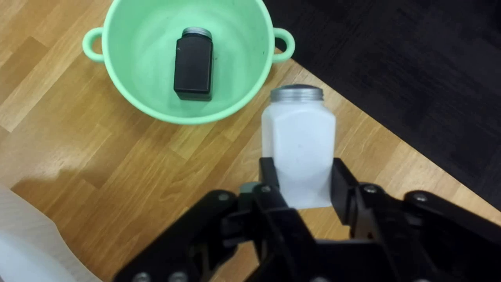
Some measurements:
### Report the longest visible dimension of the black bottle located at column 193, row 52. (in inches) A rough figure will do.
3 inches.

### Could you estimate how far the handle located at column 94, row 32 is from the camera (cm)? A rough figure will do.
Looks like 27 centimetres.

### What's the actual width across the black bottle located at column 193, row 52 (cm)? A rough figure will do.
Approximately 4 centimetres.

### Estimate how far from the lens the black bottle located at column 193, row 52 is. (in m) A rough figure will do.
Around 0.28 metres.

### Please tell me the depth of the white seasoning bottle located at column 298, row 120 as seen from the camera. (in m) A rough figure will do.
The camera is 0.15 metres from the white seasoning bottle located at column 298, row 120.

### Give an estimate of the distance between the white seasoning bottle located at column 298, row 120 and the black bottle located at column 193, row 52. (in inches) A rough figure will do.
They're about 7 inches apart.

